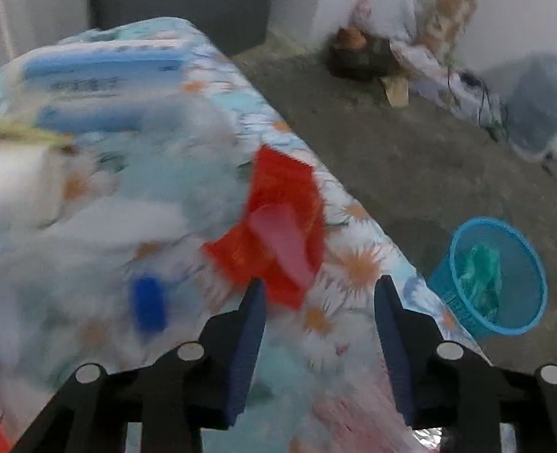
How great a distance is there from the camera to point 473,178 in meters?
0.99

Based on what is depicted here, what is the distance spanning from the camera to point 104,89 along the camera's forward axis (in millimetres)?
226

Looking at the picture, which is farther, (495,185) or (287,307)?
(495,185)

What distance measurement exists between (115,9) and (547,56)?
4.757 ft

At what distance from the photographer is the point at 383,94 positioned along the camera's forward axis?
114.2 cm

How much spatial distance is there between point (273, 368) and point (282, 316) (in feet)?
0.12

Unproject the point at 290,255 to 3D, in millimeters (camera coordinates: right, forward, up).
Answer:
(7, 216, -17)

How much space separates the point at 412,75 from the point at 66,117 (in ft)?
3.89

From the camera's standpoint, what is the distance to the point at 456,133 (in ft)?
3.60

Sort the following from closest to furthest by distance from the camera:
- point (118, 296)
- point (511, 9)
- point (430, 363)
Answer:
point (430, 363), point (118, 296), point (511, 9)

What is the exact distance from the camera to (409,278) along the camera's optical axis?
0.784 ft

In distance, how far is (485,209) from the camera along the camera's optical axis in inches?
36.68

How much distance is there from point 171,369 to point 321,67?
127.0cm

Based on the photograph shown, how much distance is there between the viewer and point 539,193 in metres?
1.01

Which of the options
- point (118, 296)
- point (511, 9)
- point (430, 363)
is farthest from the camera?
point (511, 9)

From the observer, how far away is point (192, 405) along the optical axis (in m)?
0.07

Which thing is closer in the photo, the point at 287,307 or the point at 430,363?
the point at 430,363

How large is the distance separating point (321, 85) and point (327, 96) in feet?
0.20

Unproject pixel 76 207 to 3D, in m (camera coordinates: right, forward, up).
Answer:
(-0.146, 0.222, 0.011)

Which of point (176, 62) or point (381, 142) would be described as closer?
point (176, 62)

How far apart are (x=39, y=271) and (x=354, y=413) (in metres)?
0.21

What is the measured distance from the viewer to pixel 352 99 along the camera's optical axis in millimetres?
1103

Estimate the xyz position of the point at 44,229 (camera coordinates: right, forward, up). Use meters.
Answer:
(-0.166, 0.208, -0.005)
